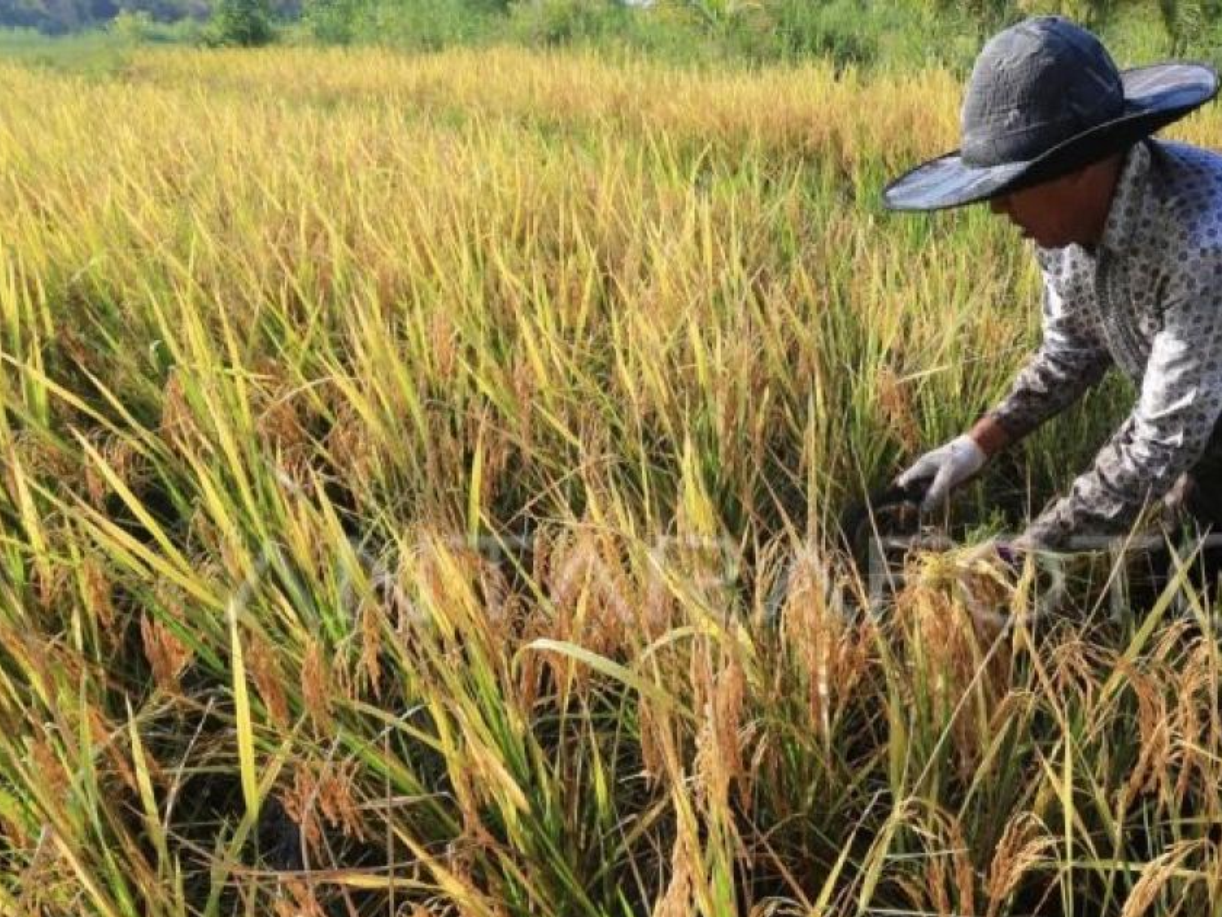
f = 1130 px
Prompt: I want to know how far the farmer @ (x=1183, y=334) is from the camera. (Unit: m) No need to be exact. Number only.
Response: 1.35

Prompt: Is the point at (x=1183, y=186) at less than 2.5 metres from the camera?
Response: yes

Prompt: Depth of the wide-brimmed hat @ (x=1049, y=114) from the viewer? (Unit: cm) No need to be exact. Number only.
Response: 127

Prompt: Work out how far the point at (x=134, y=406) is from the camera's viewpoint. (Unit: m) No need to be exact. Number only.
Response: 1.89

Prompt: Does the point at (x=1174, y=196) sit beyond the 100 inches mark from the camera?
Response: no

